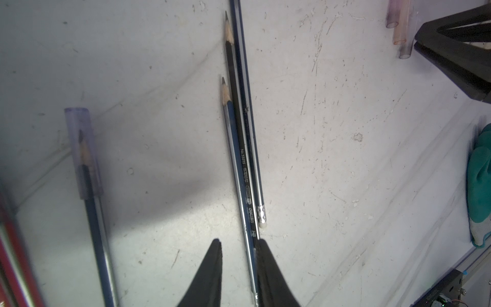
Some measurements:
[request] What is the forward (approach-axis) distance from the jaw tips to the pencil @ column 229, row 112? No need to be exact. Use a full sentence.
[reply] Projected onto the approach axis, the distance from the fingertips to the pencil @ column 229, row 112 comes to 6 cm.
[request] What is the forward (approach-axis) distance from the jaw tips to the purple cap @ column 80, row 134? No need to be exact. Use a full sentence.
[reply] Projected onto the approach axis, the distance from the fingertips to the purple cap @ column 80, row 134 comes to 3 cm.
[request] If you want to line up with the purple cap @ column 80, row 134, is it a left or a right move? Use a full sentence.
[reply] From the hand's current position, the purple cap @ column 80, row 134 is to the left.
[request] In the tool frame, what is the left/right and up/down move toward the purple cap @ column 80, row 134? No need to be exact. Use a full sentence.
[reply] The in-plane displacement from the gripper axis to the purple cap @ column 80, row 134 amounts to 9 cm to the left and 5 cm up.
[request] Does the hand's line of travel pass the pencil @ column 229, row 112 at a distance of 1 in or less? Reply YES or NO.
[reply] NO
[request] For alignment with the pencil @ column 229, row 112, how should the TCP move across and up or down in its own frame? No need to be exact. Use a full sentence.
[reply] The in-plane displacement from the gripper axis to the pencil @ column 229, row 112 amounts to 1 cm to the left and 6 cm up.
